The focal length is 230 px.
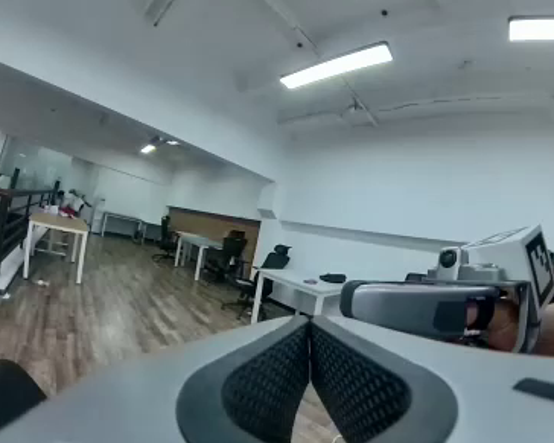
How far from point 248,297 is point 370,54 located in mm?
3386

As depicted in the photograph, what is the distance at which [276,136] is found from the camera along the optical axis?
398.4cm

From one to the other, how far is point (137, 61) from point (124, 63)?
17.2 centimetres

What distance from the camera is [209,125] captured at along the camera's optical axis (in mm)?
3086

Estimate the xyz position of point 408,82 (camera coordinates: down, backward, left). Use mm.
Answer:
(-1740, -2284, -1614)

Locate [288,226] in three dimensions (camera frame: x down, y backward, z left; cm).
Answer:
(8.1, -400.4, -19.6)

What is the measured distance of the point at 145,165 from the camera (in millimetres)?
6147

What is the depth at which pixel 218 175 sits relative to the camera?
579.7 cm

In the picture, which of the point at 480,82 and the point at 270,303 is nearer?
the point at 480,82

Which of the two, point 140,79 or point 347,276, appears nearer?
point 140,79

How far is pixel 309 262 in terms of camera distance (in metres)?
3.599

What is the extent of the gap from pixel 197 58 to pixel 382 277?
156.39 inches

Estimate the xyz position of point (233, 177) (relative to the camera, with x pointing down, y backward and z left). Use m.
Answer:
(-1.037, -5.364, 1.037)

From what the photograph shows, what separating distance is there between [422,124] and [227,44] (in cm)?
284.5

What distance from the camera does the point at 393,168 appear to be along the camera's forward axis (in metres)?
2.840

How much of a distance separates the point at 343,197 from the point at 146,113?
2.873m

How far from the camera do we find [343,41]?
6.570 ft

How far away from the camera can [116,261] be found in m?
4.343

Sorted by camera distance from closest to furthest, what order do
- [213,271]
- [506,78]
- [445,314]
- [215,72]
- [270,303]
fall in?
[445,314] < [506,78] < [215,72] < [270,303] < [213,271]

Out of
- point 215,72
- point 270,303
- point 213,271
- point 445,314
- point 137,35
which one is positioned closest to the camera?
point 445,314

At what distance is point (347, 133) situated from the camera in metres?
3.406

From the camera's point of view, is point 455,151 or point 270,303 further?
point 270,303

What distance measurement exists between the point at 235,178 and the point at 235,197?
46.2cm
